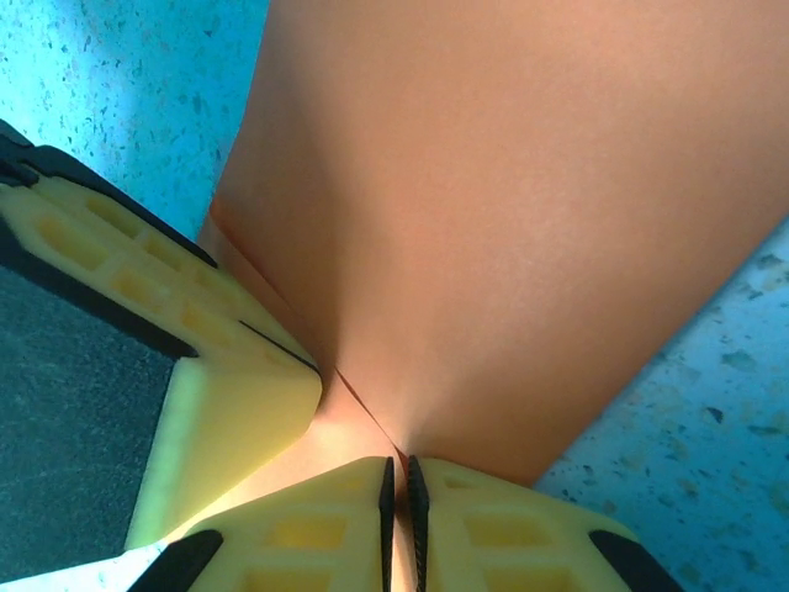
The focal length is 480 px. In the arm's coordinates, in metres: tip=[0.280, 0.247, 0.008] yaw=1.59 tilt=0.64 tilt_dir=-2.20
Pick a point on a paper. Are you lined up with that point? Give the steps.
Paper: pixel (518, 222)
Spot straight below the gripper: (406, 478)
Error right in the picture ≈ 0.022 m
Error up in the picture ≈ 0.048 m
Picture right, in the arm's axes = (cos(yaw), sin(yaw)) = (cos(1.59), sin(1.59)) = (-0.019, 1.000)
Picture up, in the arm's axes = (-sin(yaw), cos(yaw)) = (-1.000, -0.019)
Move = error right · picture right + error up · picture up = 0.022 · (-0.019, 1.000) + 0.048 · (-1.000, -0.019) = (-0.048, 0.021) m
New position = tip + move = (0.280, 0.247) + (-0.048, 0.021) = (0.232, 0.268) m
Distance to move = √((-0.048)² + 0.021²) = 0.052 m
Lined up (within 0.02 m)? 0.052 ≥ 0.02, so no
